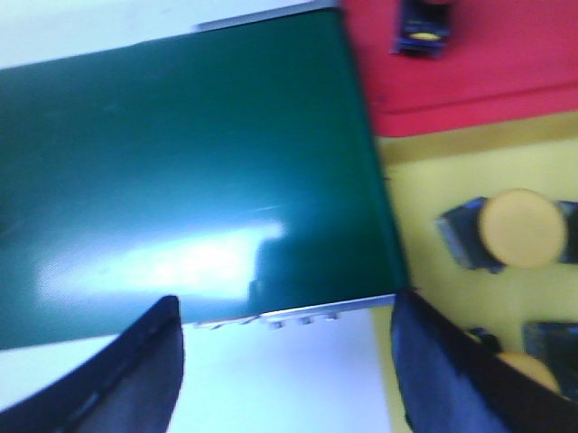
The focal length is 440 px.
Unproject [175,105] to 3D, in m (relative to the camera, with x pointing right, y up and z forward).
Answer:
(-0.057, 0.052, 0.230)

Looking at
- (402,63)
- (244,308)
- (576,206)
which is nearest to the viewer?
(244,308)

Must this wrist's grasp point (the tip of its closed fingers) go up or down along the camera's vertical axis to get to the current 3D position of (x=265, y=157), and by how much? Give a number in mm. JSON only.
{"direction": "up", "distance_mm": 57}

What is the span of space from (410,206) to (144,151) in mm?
168

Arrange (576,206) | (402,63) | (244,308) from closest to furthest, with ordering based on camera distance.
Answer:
1. (244,308)
2. (576,206)
3. (402,63)

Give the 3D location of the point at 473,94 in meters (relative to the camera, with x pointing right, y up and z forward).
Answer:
(0.124, 0.074, 0.296)

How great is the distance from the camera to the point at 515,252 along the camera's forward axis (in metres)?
0.209

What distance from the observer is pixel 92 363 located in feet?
0.265

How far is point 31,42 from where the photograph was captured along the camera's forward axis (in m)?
0.314

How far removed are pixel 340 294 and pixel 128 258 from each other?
0.348 feet

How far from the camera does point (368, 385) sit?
277 mm

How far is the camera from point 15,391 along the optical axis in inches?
11.25

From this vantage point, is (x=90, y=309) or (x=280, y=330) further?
(x=280, y=330)

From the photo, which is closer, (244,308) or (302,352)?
(244,308)

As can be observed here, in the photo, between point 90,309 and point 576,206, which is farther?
point 576,206

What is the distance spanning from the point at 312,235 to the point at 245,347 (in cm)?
10.5

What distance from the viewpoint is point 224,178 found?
8.87 inches

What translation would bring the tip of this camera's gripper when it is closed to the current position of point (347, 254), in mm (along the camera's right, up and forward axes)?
(27, 8, 103)

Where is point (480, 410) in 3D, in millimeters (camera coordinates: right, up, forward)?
(29, -31, 68)

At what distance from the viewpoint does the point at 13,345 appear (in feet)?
0.715

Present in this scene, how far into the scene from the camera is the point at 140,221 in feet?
0.734

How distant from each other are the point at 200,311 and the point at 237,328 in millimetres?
73

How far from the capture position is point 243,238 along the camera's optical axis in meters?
0.221

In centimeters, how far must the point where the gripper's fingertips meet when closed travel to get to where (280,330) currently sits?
17.5

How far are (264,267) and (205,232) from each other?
0.034 metres

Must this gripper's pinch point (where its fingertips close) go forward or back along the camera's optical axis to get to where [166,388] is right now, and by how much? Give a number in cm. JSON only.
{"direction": "back", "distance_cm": 2.0}

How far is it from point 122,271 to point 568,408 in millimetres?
198
